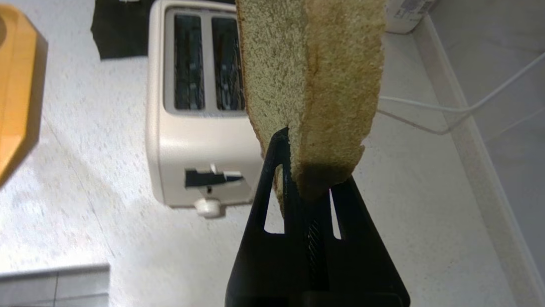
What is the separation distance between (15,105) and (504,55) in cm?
71.8

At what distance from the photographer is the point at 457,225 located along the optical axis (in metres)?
0.52

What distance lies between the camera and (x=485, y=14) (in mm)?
554

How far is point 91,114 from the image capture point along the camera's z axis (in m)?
0.44

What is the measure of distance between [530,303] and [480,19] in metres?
0.47

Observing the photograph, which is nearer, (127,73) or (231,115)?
(231,115)

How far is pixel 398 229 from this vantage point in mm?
494

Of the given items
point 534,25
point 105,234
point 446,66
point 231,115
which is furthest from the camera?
point 446,66

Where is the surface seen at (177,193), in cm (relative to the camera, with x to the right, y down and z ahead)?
(-10.6, 4.5, 36.1)

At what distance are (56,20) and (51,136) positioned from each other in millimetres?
207

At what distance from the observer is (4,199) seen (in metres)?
0.38

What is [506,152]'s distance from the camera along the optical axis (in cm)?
52.5

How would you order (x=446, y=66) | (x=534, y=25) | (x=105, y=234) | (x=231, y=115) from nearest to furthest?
(x=231, y=115)
(x=105, y=234)
(x=534, y=25)
(x=446, y=66)

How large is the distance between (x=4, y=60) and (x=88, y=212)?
26.2 cm

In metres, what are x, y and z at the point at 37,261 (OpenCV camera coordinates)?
(-0.265, 0.122, 0.358)

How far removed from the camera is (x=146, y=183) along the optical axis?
42.0 centimetres

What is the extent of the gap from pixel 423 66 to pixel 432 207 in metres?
0.31

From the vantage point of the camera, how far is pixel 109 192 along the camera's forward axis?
406 millimetres

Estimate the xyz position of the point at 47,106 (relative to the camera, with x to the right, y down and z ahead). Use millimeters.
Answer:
(-307, -65, 436)

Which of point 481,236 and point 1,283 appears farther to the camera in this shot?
point 481,236

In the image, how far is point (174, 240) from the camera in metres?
0.40

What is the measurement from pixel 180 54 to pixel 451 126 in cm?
51.4

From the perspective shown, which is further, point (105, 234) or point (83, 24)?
point (83, 24)
